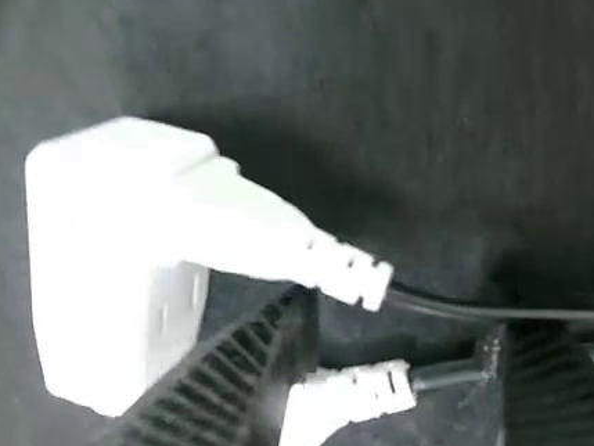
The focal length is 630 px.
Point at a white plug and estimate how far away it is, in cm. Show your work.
Pixel: (344, 399)
Opposite edges: (321, 369), (347, 424)
Span in pixels = sqrt((347 - 321)^2 + (424 - 369)^2) = 61 px
Actual span: about 1.2 cm
Distance from the camera = focal length * actual span / span in pixels = 630 * 1.2 / 61 = 12.4 cm
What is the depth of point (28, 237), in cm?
13.5
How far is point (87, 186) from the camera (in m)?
0.102
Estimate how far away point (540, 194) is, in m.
0.109
